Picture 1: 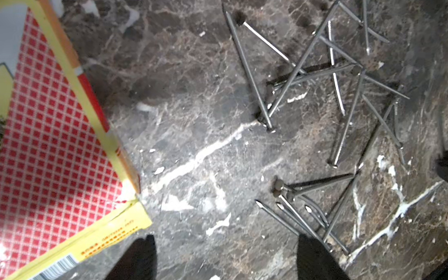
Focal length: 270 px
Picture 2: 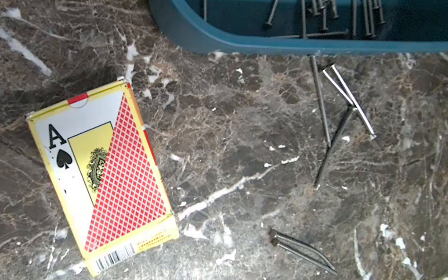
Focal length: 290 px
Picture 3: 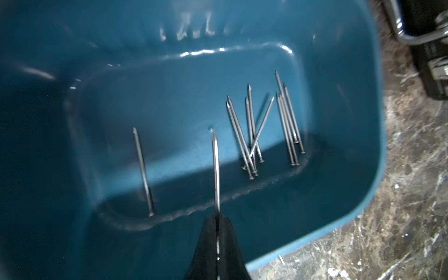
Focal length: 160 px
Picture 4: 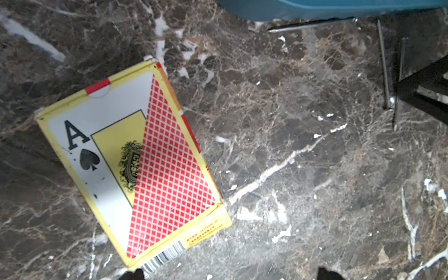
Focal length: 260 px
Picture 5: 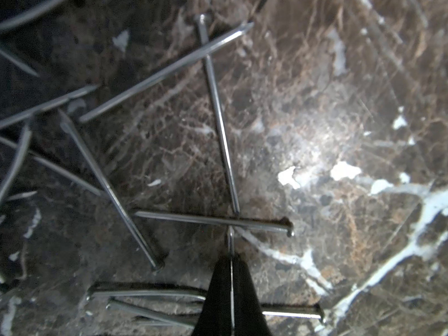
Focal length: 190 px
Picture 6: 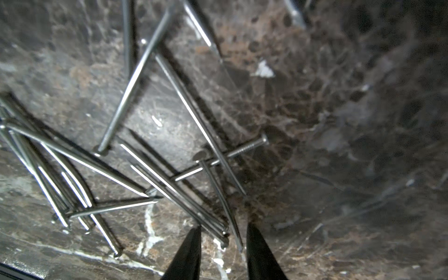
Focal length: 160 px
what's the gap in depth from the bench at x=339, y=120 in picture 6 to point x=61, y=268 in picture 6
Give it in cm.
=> 8.3 cm
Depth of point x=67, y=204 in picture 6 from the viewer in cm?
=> 10.0 cm
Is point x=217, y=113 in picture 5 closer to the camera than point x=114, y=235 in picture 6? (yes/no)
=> yes
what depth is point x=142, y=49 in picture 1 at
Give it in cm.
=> 12.8 cm
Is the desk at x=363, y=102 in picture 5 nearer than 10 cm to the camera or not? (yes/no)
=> yes
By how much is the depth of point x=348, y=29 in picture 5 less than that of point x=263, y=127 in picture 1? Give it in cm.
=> 11.3 cm
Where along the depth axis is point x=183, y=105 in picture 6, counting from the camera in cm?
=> 6.9 cm
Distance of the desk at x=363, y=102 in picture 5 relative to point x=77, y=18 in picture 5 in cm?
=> 10.8 cm
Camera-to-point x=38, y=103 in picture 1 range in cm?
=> 10.1 cm
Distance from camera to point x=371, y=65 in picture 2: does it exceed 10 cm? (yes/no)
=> yes
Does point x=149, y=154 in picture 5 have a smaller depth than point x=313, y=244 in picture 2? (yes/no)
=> yes
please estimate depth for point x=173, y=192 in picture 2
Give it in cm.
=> 21.7 cm
